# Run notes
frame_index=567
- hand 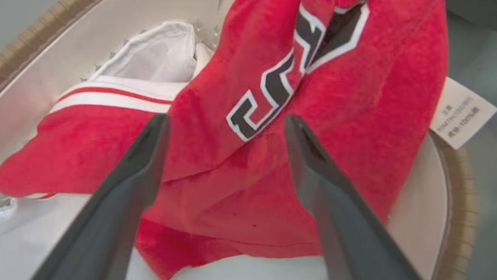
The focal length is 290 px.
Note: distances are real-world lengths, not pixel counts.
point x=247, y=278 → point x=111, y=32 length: 20.2cm
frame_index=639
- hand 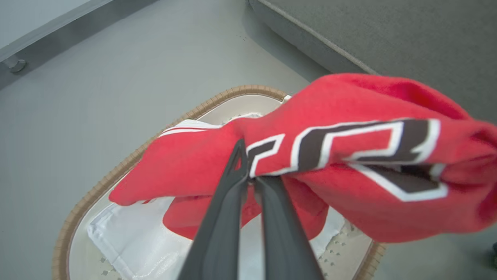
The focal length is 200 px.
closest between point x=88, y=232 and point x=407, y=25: point x=88, y=232
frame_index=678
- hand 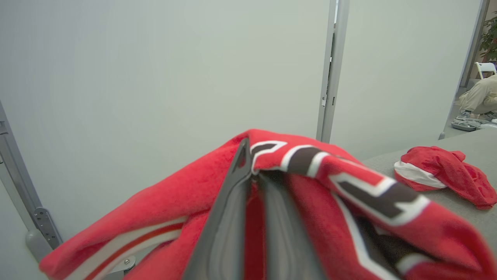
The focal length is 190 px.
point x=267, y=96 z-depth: 69.6cm
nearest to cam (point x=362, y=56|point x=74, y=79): point x=74, y=79
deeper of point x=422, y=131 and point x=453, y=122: point x=453, y=122
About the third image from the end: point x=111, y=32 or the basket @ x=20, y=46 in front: the basket @ x=20, y=46
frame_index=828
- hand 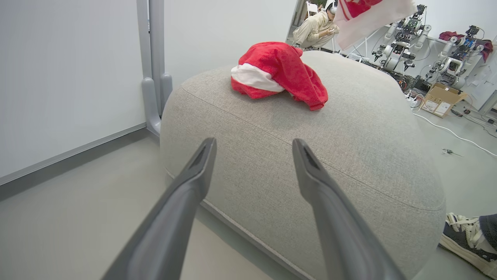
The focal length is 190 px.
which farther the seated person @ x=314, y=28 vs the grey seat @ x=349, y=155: the seated person
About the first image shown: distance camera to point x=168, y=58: 20.2cm
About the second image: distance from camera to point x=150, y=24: 51.2cm
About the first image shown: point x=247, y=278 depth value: 21.4cm
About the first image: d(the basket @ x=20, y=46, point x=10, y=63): 1.2cm
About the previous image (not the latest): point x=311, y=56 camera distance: 68.5cm
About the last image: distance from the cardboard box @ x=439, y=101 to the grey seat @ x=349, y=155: 250.4cm
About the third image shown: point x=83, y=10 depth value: 43.7cm
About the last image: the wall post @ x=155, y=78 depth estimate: 65.1cm
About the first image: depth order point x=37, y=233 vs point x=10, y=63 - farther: point x=37, y=233
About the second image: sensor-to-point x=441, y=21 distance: 21.6cm
